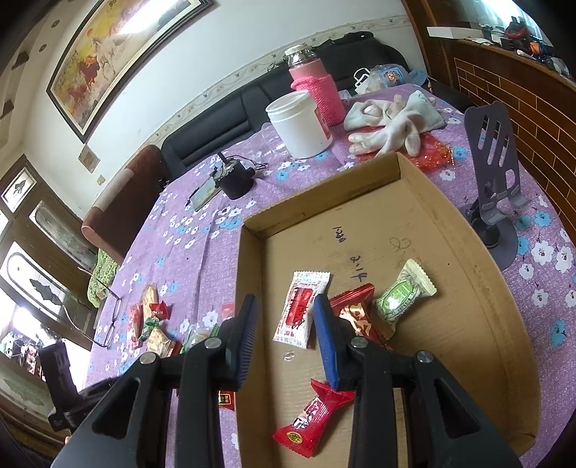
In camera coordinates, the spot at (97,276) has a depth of 5.9 feet.
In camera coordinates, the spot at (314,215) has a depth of 0.9 feet.
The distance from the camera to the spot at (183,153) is 4.8 feet.
